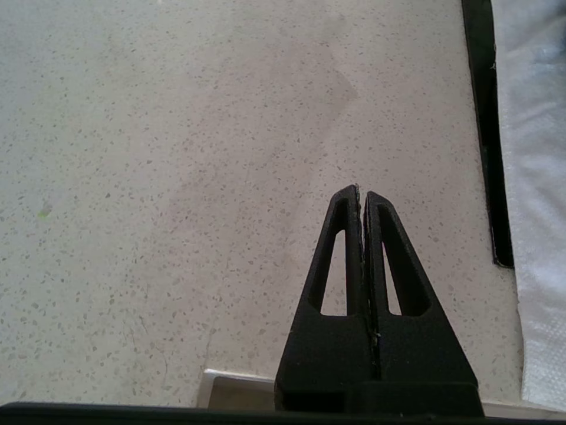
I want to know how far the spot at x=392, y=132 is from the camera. 38.0 centimeters
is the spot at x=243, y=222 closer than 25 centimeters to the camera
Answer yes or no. no
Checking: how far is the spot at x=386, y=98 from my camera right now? 40.3 centimeters
